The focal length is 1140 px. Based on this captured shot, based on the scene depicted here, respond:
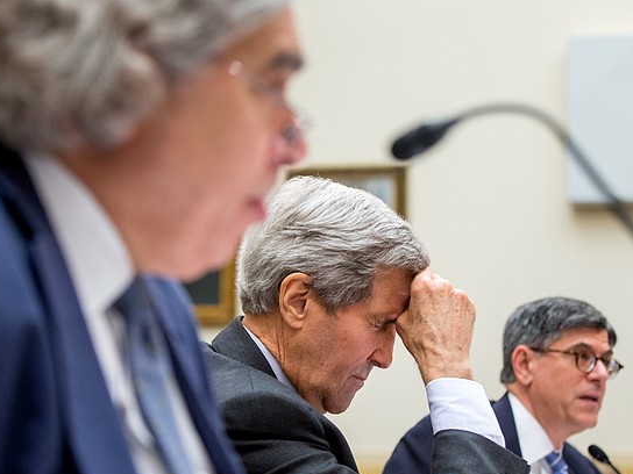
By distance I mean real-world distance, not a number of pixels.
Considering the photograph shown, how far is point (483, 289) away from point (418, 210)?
488 mm

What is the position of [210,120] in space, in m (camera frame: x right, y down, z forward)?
(-0.12, -0.13, 1.30)

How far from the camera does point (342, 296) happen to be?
7.91 feet

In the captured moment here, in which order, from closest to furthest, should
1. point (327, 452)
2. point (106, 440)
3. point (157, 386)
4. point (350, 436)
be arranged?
point (106, 440)
point (157, 386)
point (327, 452)
point (350, 436)

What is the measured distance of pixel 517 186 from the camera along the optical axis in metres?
5.45

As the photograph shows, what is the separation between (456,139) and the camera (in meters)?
5.52

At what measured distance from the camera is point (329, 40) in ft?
18.7

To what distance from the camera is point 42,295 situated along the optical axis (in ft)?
3.66

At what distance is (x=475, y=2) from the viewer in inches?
221

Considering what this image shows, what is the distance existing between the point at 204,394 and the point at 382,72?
4301 mm

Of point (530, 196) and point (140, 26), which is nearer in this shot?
point (140, 26)

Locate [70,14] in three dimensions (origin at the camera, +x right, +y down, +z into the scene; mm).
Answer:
(-251, -228, 1169)

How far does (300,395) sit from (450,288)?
40 cm

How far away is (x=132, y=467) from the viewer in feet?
3.73

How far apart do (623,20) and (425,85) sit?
991 millimetres

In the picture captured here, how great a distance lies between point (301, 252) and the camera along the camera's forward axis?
2425 mm

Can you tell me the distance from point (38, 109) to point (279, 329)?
1321 millimetres

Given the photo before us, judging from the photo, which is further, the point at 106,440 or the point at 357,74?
the point at 357,74

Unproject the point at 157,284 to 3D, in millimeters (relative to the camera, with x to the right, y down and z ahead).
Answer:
(-219, 65, 1575)

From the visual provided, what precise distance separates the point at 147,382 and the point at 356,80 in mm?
4431

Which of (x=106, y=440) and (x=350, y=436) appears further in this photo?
(x=350, y=436)

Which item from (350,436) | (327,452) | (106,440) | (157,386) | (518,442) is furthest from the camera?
(350,436)

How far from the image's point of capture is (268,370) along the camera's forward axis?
93.3 inches
